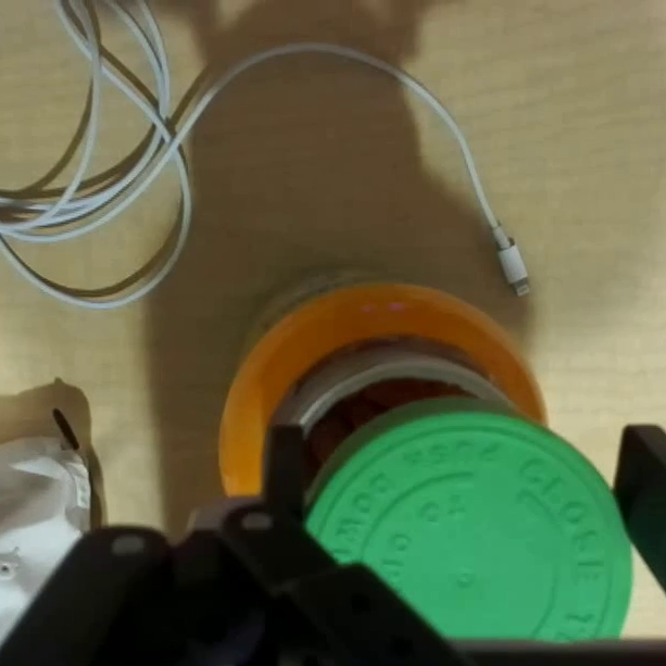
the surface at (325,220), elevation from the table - 0.0 centimetres
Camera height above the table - 34.9 centimetres
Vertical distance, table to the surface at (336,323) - 12.3 centimetres
